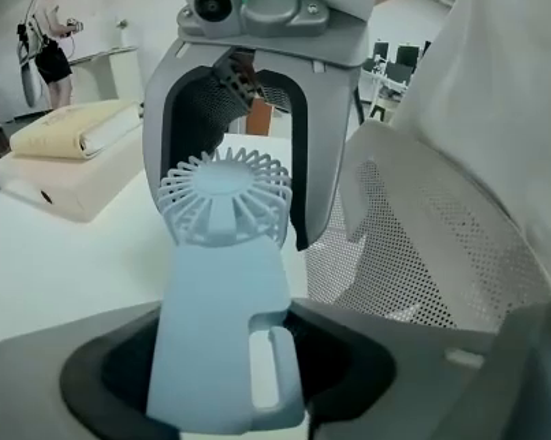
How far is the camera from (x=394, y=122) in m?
0.220

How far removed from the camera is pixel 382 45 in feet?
8.984

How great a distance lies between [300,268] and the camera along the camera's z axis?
0.710ft

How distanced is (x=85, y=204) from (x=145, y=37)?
2563mm

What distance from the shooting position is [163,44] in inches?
59.74

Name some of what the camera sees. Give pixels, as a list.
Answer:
- pale blue hand-held fan (223, 265)

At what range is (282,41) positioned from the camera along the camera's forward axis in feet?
0.268

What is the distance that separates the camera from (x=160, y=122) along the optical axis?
0.099 meters

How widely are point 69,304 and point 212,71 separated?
24.6 cm

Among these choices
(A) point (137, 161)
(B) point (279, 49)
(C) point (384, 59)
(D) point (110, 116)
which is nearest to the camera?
(B) point (279, 49)

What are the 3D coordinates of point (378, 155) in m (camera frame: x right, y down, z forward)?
(0.127, -0.075, 0.243)

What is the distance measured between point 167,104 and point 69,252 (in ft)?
0.737

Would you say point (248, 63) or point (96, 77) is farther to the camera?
point (96, 77)

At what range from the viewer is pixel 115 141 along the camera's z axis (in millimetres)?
240

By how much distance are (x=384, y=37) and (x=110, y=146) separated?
4403 millimetres

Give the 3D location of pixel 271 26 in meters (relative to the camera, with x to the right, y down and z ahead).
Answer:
(0.003, -0.089, 0.074)

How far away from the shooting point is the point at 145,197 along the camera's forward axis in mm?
249

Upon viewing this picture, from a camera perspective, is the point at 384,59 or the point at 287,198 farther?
the point at 384,59
